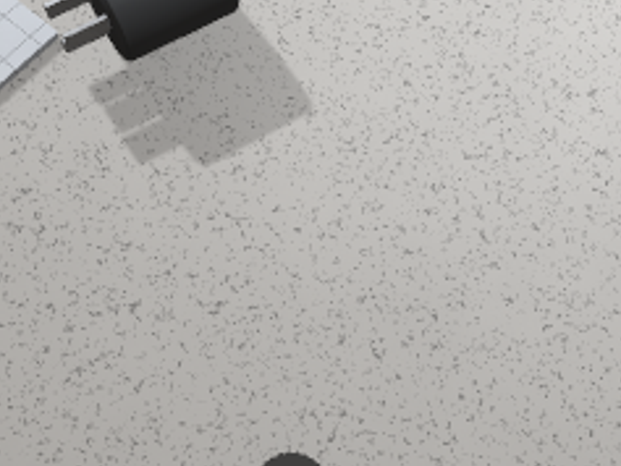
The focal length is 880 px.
In the real scene, the spot at (x=530, y=140) and the spot at (x=161, y=69) are separated by 13 cm, point to point.
The distance between the camera and the spot at (x=567, y=95) comes out to 31 cm.
Seen from the camera, the spot at (x=444, y=328) lies at a depth of 28 cm.
The estimated depth of the spot at (x=140, y=43) from the camera is 29 cm.
A straight line from the spot at (x=567, y=95) to the spot at (x=103, y=336) would be 18 cm long.
